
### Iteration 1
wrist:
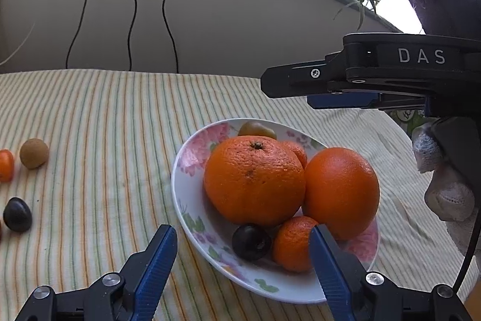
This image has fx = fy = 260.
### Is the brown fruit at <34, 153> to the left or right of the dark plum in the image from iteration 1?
Left

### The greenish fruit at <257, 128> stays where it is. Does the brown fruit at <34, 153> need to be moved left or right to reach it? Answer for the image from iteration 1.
Right


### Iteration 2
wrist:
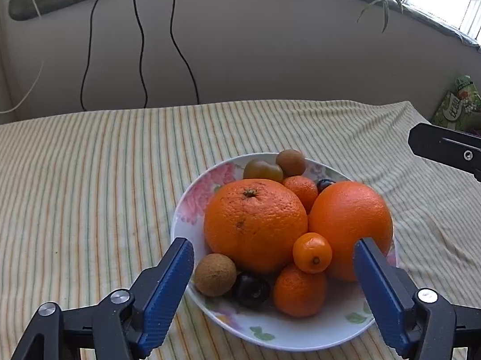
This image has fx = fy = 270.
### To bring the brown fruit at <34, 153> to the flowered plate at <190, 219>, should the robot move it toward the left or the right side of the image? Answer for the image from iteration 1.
Right

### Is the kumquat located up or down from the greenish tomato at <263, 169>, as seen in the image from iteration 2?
Down

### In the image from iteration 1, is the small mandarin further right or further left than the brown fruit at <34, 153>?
Right

